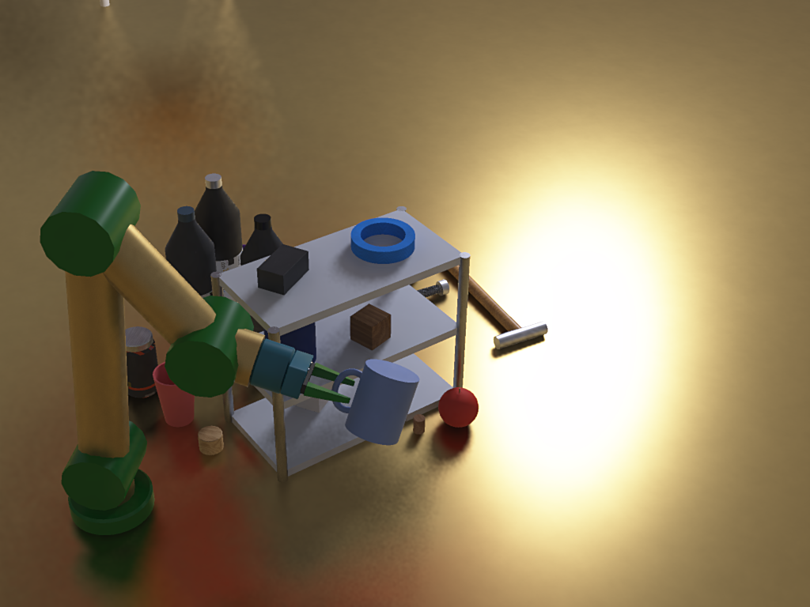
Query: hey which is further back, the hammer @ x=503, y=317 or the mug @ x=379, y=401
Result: the hammer
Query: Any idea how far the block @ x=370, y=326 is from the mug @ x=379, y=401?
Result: roughly 32cm
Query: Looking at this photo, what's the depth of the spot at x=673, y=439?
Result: roughly 207cm
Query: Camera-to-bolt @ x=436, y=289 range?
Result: roughly 240cm
